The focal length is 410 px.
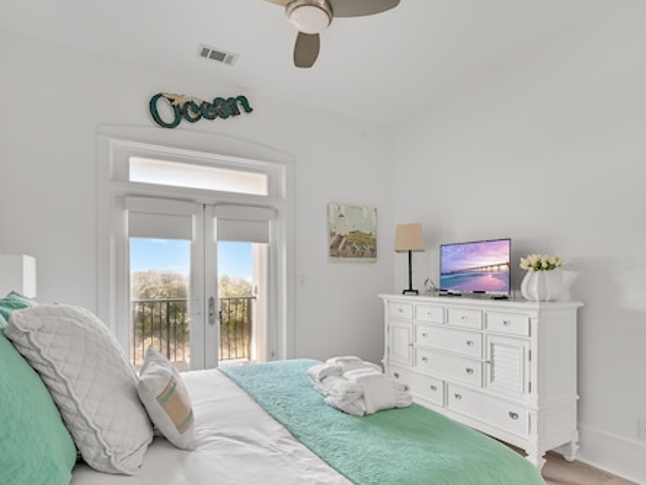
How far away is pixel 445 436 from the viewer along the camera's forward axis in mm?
1301

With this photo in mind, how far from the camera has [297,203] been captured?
13.0ft

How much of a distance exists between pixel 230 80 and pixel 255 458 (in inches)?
128

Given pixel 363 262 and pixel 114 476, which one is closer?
pixel 114 476

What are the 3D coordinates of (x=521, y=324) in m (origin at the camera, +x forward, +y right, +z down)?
(2.51, 1.26, 0.52)

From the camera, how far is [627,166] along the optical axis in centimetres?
250

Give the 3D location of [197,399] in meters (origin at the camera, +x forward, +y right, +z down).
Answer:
(1.71, -0.54, 0.67)

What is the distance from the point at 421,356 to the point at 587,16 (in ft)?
8.77

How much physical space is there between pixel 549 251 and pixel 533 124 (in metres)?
0.98

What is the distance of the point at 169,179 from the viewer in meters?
3.54

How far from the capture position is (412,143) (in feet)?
14.2

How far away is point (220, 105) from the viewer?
362 cm

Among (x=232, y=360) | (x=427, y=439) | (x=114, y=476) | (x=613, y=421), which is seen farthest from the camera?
(x=232, y=360)

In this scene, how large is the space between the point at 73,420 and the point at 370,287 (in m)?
3.48

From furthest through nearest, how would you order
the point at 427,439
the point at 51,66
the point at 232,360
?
1. the point at 232,360
2. the point at 51,66
3. the point at 427,439

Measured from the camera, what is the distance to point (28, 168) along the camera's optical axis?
2974 millimetres

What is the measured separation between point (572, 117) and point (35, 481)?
11.1 feet

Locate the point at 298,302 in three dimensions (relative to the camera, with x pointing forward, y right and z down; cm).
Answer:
(389, -23, 58)

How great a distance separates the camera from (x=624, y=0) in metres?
2.57

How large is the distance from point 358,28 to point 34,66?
2.31 meters

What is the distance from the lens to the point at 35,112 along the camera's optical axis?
9.90 feet

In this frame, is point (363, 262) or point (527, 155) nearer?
point (527, 155)

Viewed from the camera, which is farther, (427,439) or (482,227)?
(482,227)
